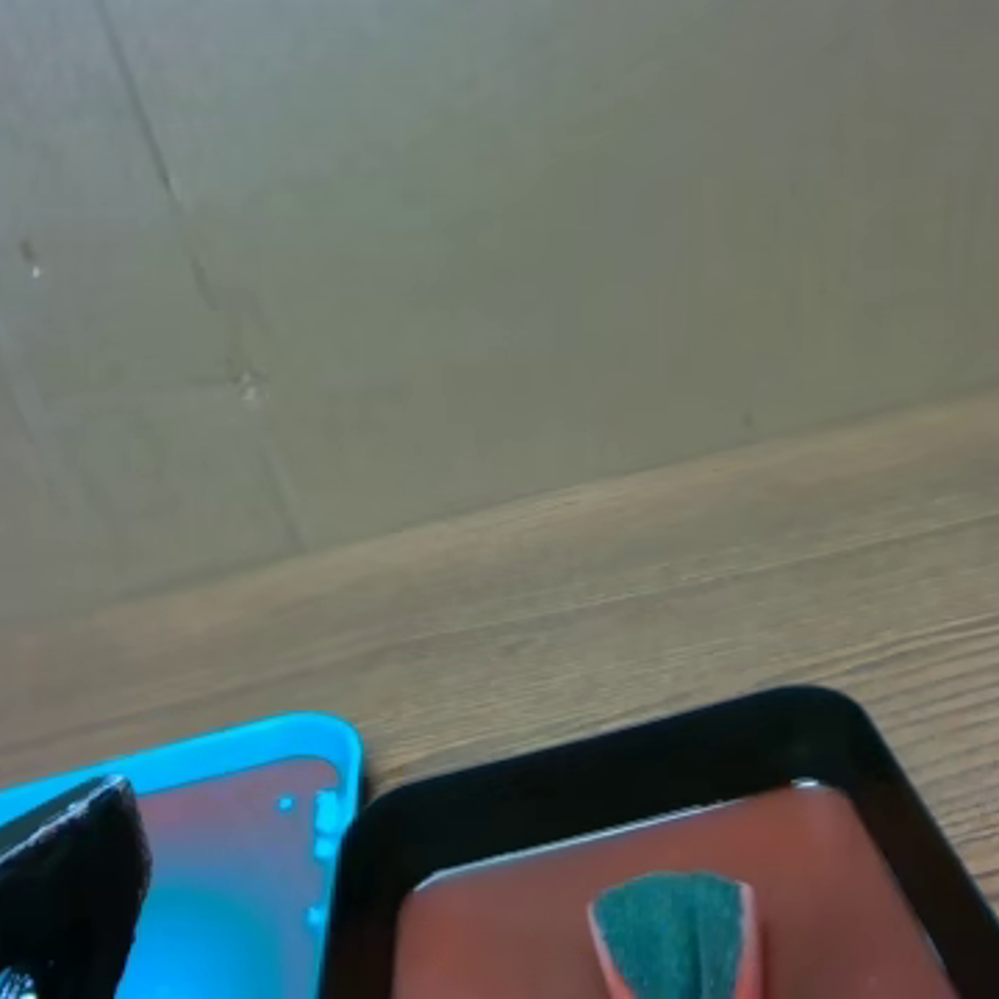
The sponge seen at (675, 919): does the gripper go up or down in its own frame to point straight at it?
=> down
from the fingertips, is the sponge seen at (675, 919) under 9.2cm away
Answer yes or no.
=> no
